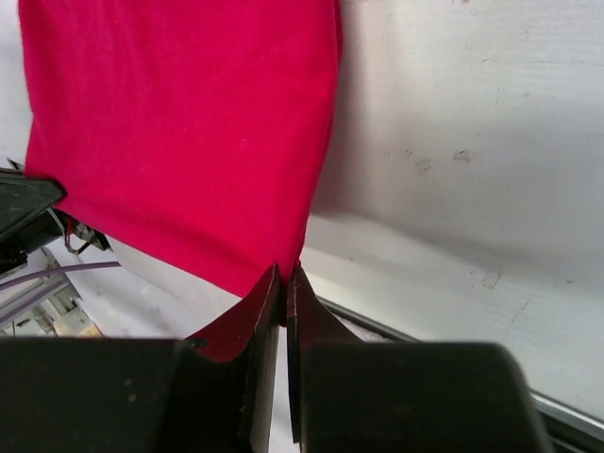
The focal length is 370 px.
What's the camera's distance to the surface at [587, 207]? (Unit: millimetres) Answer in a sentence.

The surface at [587, 207] lies at roughly 110 millimetres from the camera.

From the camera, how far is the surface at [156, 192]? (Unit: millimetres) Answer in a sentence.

The camera sees the surface at [156, 192] at a depth of 201 millimetres.

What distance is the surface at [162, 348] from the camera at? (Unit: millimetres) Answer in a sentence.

The surface at [162, 348] has a depth from the camera of 32 millimetres.

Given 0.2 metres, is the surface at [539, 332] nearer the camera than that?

yes

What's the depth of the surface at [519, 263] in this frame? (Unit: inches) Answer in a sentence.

The z-distance from the camera to the surface at [519, 263] is 5.2 inches.

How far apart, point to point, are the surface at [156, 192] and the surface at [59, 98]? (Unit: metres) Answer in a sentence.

The distance of the surface at [156, 192] from the surface at [59, 98] is about 0.093 metres.

